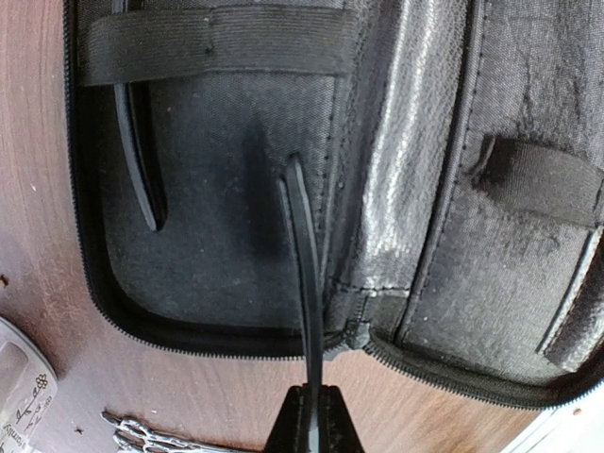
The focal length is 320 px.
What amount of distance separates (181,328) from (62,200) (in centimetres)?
7.4

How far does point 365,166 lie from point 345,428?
2.73 inches

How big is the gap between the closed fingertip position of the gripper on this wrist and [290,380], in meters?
0.06

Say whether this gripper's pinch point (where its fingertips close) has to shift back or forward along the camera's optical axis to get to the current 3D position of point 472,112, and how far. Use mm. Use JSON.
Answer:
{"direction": "back", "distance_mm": 17}

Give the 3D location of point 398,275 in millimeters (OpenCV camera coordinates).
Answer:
(30, 13, 103)

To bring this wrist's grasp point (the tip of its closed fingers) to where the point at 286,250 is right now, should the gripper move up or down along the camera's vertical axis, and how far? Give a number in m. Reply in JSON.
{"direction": "up", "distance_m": 0.048}

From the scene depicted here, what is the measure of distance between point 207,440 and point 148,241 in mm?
177

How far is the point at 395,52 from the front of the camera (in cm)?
7.1

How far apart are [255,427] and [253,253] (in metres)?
0.14

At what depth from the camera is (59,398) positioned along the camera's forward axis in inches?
7.67

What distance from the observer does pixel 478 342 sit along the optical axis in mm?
107

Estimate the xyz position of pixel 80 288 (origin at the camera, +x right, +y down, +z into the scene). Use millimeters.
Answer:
(-112, 26, 126)

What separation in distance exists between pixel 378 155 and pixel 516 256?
57 millimetres

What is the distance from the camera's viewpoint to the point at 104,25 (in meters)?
0.06

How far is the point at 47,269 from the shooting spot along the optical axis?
0.12 m

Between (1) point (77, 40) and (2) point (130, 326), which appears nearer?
(1) point (77, 40)

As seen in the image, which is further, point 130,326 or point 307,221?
point 130,326

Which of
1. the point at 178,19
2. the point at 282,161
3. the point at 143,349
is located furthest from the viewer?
the point at 143,349

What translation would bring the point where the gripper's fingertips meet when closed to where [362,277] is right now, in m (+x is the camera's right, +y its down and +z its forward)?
(0.017, -0.039, 0.011)

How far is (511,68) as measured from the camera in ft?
0.22

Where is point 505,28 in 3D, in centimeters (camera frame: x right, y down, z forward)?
(5.4, -5.7, 6.3)

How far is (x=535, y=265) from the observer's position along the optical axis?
0.290ft

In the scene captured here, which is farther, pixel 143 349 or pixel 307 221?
pixel 143 349

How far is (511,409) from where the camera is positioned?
0.554 feet

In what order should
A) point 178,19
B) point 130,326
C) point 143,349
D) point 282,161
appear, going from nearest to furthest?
point 178,19
point 282,161
point 130,326
point 143,349

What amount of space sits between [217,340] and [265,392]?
0.188 ft

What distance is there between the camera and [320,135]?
8.4 centimetres
